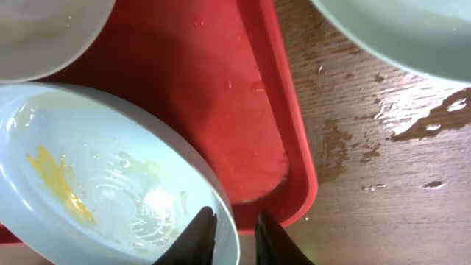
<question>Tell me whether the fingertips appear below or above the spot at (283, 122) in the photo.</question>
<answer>Below.</answer>
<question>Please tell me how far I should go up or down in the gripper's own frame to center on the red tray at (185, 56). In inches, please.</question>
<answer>Up 2.3 inches.</answer>
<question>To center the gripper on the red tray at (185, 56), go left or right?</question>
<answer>Left.</answer>
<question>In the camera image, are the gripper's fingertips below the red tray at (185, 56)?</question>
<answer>Yes.</answer>
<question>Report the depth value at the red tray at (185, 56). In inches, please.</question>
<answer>4.2 inches.</answer>
